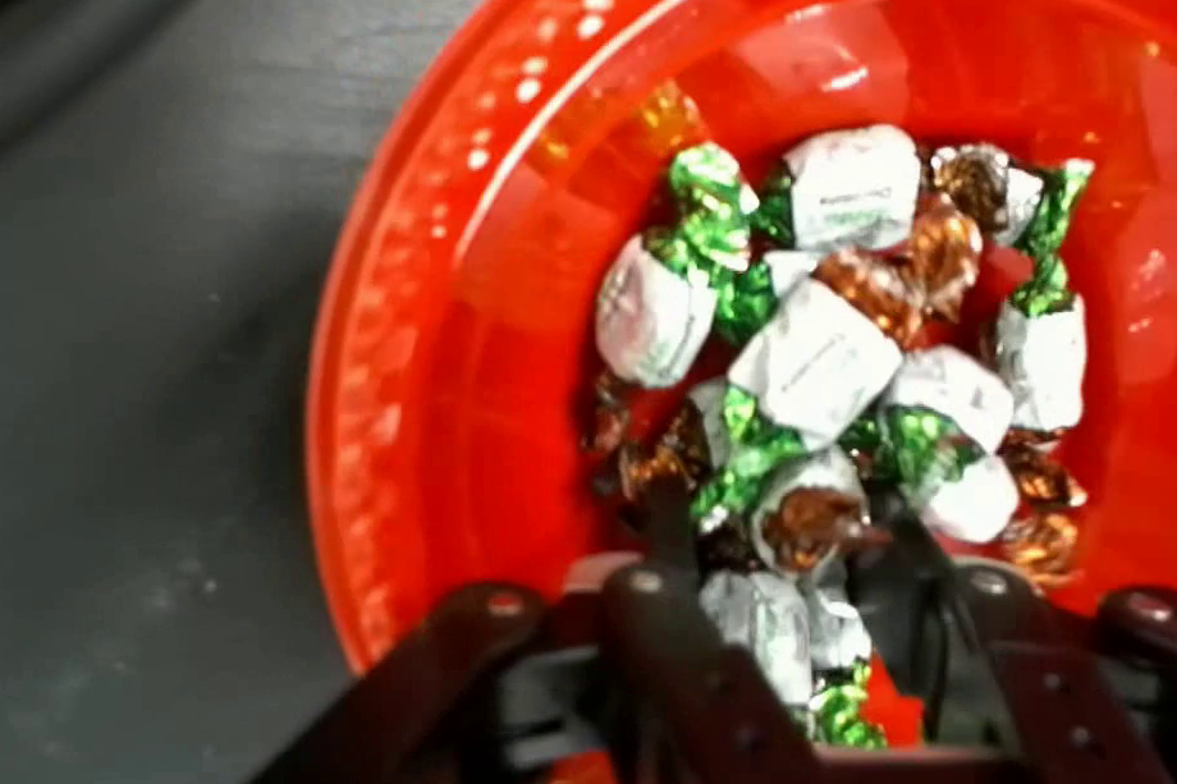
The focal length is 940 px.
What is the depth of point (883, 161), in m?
0.150
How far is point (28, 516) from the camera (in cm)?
14.8
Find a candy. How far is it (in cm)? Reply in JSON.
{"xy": [845, 183], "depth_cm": 15.0}
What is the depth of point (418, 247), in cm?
12.6
